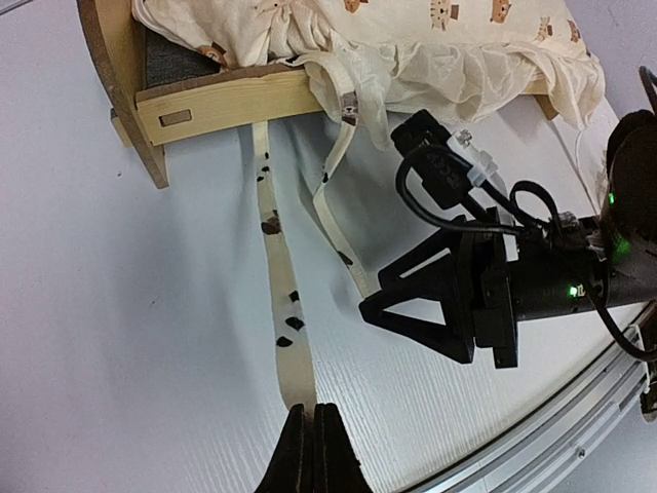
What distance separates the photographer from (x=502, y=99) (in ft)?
0.839

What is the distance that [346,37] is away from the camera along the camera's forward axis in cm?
19.5

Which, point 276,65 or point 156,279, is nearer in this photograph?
point 276,65

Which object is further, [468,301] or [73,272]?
[73,272]

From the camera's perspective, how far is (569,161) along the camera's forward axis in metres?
0.375

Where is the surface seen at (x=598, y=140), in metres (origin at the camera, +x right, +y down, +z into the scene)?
(0.441, -0.159, 0.409)

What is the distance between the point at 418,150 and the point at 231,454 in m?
0.244

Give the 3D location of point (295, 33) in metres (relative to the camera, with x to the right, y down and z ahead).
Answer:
(-0.015, -0.130, 0.192)

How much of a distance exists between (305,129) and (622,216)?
0.267 m

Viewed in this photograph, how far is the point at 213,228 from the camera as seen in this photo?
272 mm

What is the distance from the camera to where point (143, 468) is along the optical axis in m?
0.207

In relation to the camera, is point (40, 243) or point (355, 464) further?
point (40, 243)

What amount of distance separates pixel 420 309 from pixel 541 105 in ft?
1.157

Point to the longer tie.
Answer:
(275, 298)

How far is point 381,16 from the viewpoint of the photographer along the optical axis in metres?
0.192

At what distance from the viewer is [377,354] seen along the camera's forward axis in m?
0.265

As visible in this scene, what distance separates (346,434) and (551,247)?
155mm

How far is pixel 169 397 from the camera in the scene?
0.228 m
